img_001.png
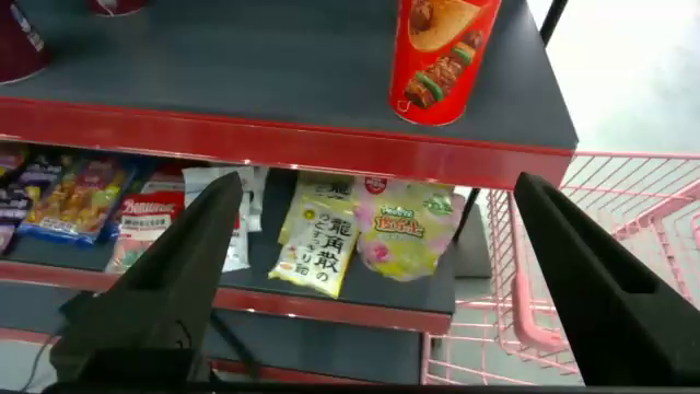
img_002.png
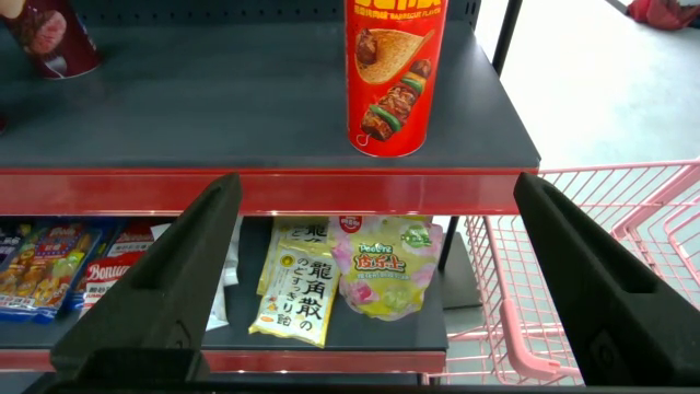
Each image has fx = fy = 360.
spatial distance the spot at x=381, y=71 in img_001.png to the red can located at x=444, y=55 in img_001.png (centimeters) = 11
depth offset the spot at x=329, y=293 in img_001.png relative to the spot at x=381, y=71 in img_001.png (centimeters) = 29
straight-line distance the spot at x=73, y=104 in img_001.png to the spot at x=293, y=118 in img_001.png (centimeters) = 20
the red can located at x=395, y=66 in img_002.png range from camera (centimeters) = 23
